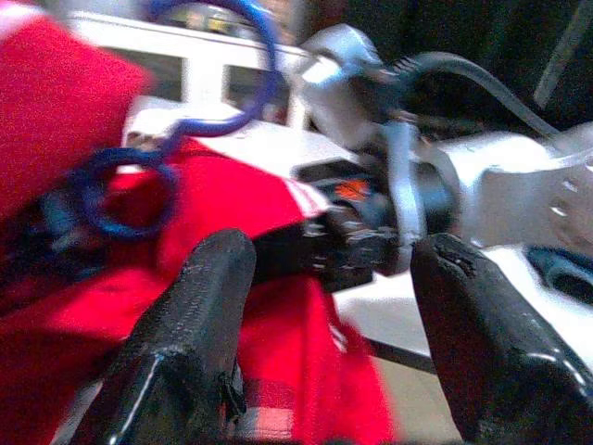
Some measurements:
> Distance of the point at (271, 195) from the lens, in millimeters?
About 141 mm.
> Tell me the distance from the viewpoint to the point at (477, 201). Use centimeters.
I'd say 18.4 cm.
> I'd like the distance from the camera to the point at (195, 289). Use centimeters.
Depth: 6.9 cm.
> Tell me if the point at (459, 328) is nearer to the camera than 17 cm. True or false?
true
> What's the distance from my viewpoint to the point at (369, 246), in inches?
6.1 in from the camera.
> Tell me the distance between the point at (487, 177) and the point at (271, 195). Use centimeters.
Estimated: 10.8 cm.
